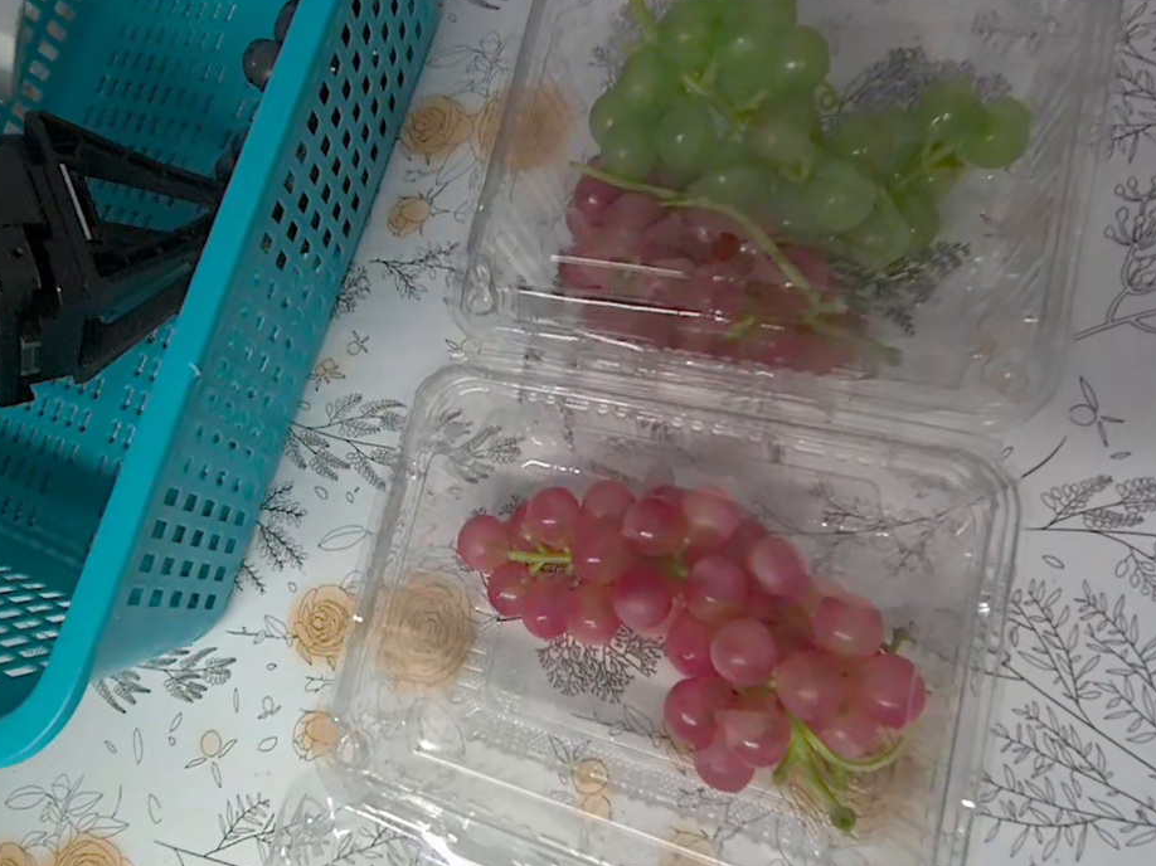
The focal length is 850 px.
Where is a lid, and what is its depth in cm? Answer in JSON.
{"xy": [839, 247], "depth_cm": 25.8}
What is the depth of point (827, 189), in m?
0.252
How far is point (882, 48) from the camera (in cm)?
30.8
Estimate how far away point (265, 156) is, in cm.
25.8
